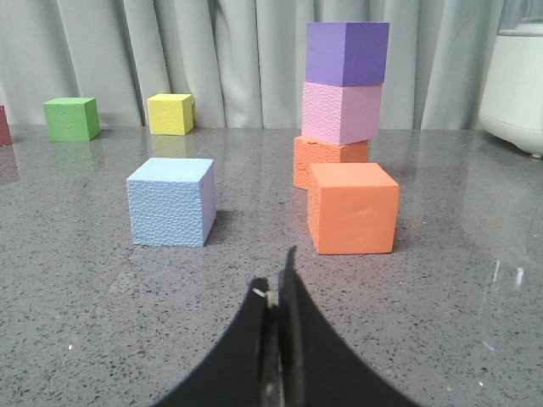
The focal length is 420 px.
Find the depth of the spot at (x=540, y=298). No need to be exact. about 292 millimeters
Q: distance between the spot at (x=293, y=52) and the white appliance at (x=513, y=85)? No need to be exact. about 346 millimeters
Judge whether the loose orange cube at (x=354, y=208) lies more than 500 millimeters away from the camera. no
